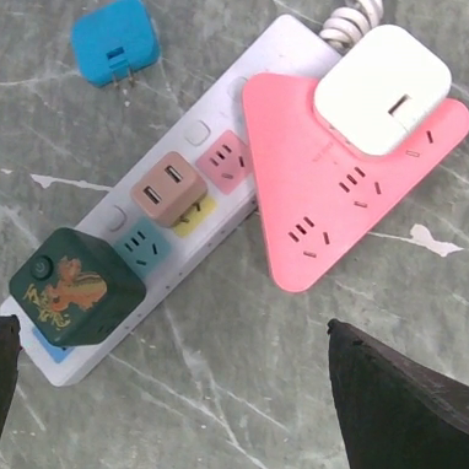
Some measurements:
Please say whether the blue folding plug at pixel 113,34 is too wide for gripper fingers that open to 10cm. Answer yes or no. No.
For the blue folding plug at pixel 113,34, the stationary target, which direction must the grey-white adapter plug at pixel 384,87 be moved horizontally in the image? left
is the dark green cube at pixel 77,290 left or right of the grey-white adapter plug at pixel 384,87 in this picture? left
Given a maximum jaw aperture of 3.3cm, is the grey-white adapter plug at pixel 384,87 too wide to be grasped between the jaws? Answer yes or no. Yes.
Which vertical direction in the frame gets the blue folding plug at pixel 113,34 over to the dark green cube at pixel 77,290? down
If the robot picked up the grey-white adapter plug at pixel 384,87, which way would it have to carry it in the image to reach the dark green cube at pixel 77,290, down or up? down
